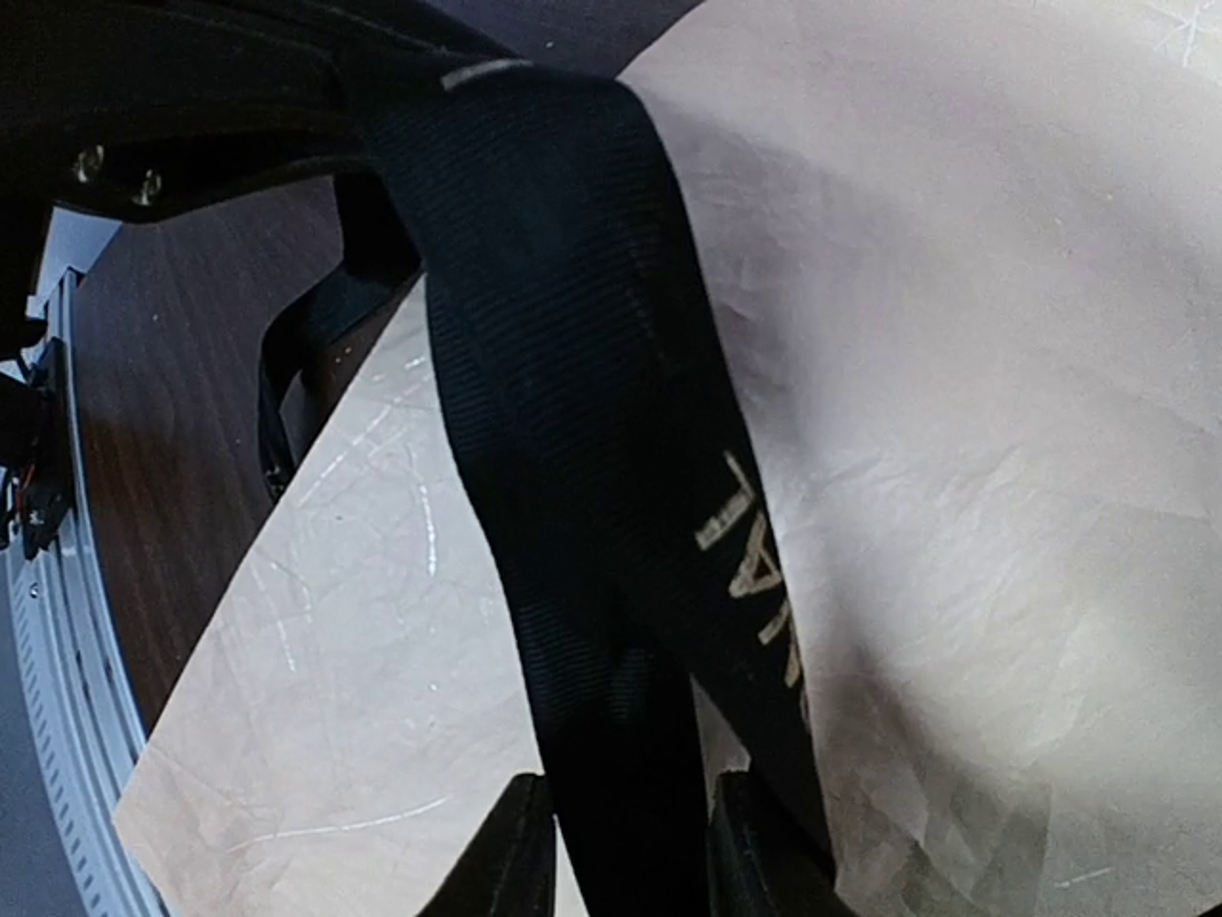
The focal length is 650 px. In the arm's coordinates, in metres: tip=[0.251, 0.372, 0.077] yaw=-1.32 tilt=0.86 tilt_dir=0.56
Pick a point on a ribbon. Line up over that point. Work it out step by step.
Ribbon: pixel (575, 478)
Going straight down, the gripper lands at: (631, 801)
Offset right in the picture ≈ 0.011 m (measured in the arm's xy plane; from this camera angle, the point appears left of the landing spot)
Offset up in the picture ≈ 0.038 m
Picture right, in the arm's axes = (cos(yaw), sin(yaw)) = (cos(-1.32), sin(-1.32)) = (0.248, -0.969)
Picture up, in the arm's axes = (-sin(yaw), cos(yaw)) = (0.969, 0.248)
Move = offset right × picture right + offset up × picture up = 0.011 × (0.248, -0.969) + 0.038 × (0.969, 0.248) = (0.040, -0.001) m
Goal = tip + move = (0.251, 0.372) + (0.040, -0.001) = (0.291, 0.371) m
Length of the move = √(0.040² + (-0.001)²) = 0.040 m
Already lined up (within 0.02 m)? 0.040 ≥ 0.02, so no
